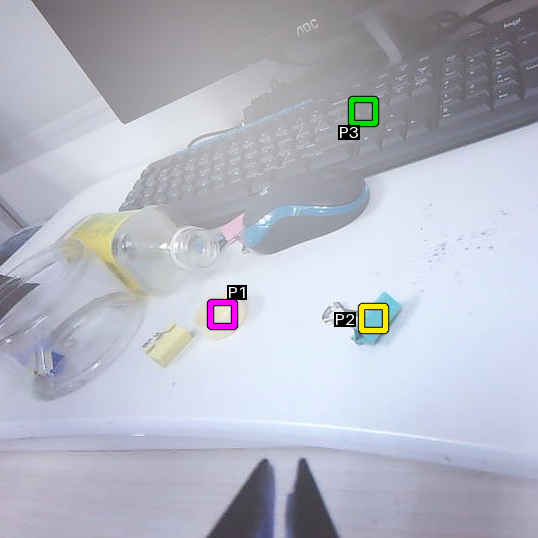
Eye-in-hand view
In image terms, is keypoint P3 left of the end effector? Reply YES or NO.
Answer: NO
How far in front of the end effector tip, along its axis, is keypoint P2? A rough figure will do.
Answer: 5in
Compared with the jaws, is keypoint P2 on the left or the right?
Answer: right
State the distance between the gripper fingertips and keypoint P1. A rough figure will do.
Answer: 9in
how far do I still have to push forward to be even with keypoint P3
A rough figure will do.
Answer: 15in
